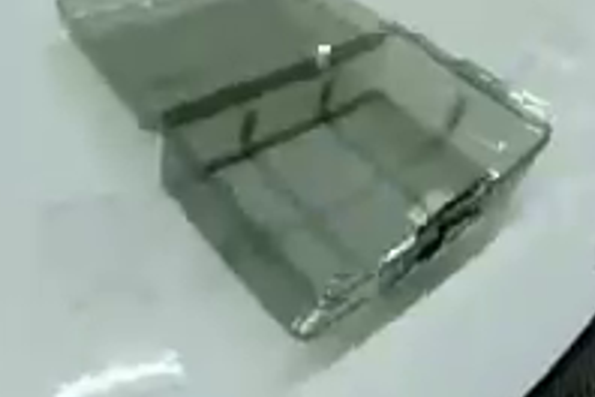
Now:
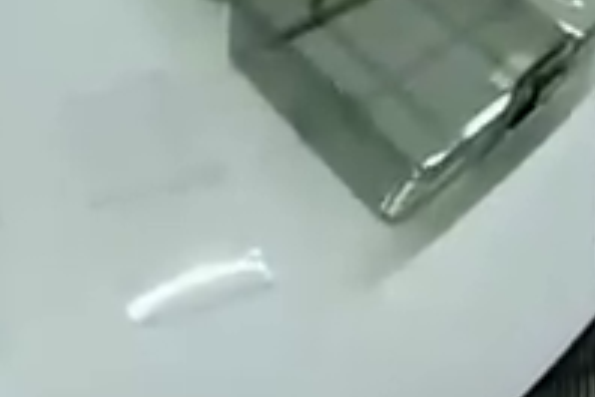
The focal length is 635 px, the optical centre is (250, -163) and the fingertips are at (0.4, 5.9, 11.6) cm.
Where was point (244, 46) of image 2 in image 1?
[177, 176]
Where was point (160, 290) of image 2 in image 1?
[87, 383]
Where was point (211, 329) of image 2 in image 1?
out of view
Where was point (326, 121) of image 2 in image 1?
[243, 250]
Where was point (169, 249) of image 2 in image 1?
[99, 349]
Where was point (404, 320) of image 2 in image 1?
out of view
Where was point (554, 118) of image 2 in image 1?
[461, 256]
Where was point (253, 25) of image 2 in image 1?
[185, 157]
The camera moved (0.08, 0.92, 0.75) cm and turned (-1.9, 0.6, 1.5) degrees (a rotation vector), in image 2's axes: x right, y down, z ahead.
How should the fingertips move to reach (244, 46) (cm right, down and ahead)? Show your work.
Match in image 1: (177, 176)
Lens distortion: too large to triangulate
Estimated depth ≈ 25.3 cm
Right of the camera ≈ -0.2 cm
Down from the camera ≈ 8.7 cm
Offset = (right, down, depth) − fingertips = (-0.2, 8.7, 25.3) − (0.4, 5.9, 11.6) = (-0.6, 2.8, 13.7) cm
Between the fingers? no
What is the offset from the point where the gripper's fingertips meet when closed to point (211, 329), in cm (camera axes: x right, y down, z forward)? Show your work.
Match in image 1: out of view, so can't triangulate
Estimated depth ≈ 16.1 cm
Right of the camera ≈ -1.3 cm
Down from the camera ≈ 16.0 cm
Offset = (right, down, depth) − fingertips = (-1.3, 16.0, 16.1) − (0.4, 5.9, 11.6) = (-1.7, 10.1, 4.5) cm
Between the fingers? no
